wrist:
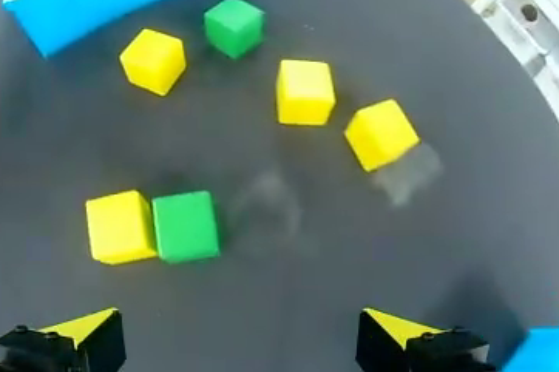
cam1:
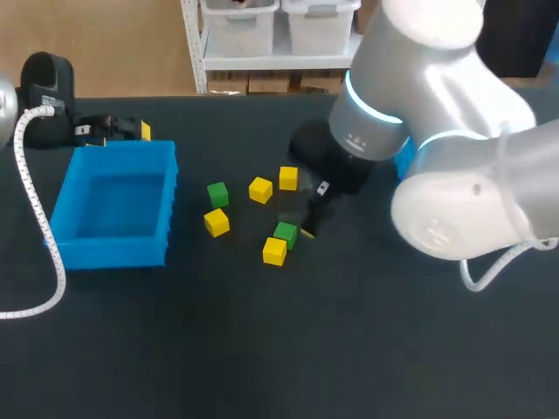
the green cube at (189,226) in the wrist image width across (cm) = 3.0
